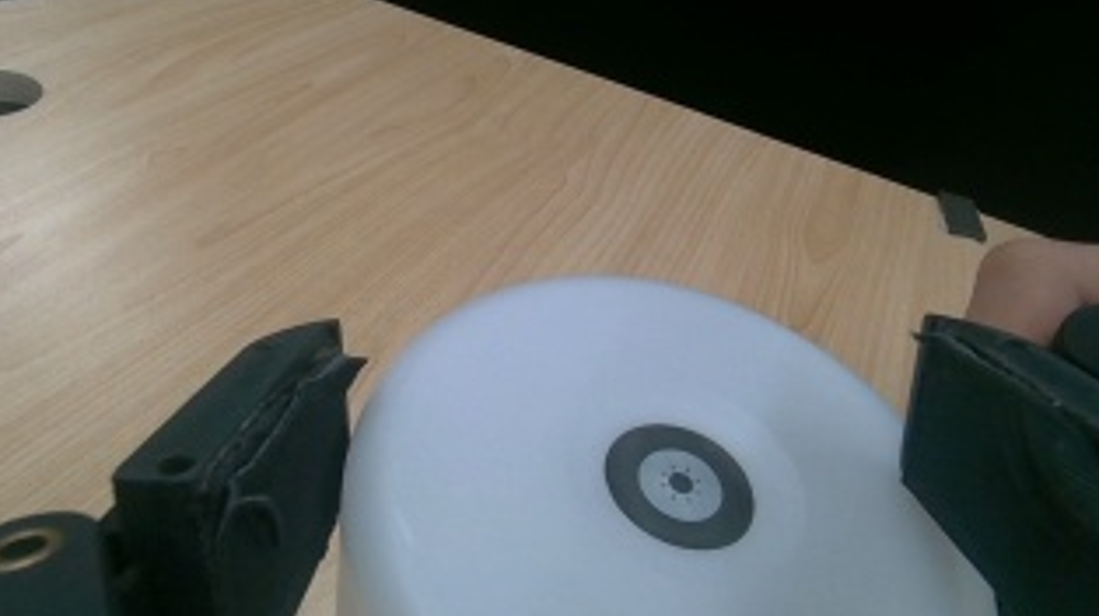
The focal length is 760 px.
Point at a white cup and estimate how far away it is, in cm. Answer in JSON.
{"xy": [663, 516], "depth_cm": 8.5}
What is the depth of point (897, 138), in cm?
64.4
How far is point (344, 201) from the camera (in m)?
0.336
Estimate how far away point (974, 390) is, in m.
0.081
